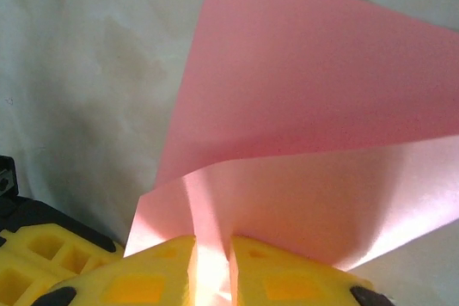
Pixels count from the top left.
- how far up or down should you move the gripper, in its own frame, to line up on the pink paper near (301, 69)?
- The gripper should go 0.049 m up.
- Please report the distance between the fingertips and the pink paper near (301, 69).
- Around 0.054 m to the pink paper.
